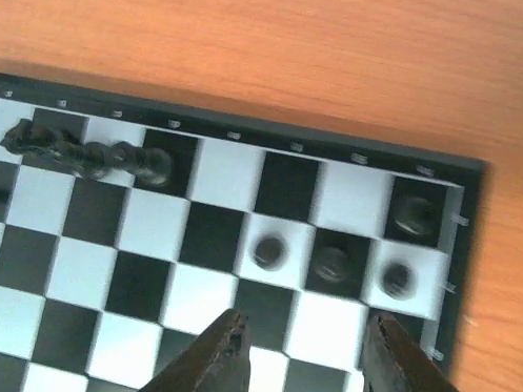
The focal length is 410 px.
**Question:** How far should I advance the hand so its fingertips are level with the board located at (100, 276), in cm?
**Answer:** That'd be 9.0 centimetres.

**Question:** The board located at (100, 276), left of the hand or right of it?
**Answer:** My answer: left.

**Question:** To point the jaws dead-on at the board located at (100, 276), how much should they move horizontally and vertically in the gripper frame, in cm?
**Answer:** The gripper should go 10.6 centimetres to the left and 6.1 centimetres down.

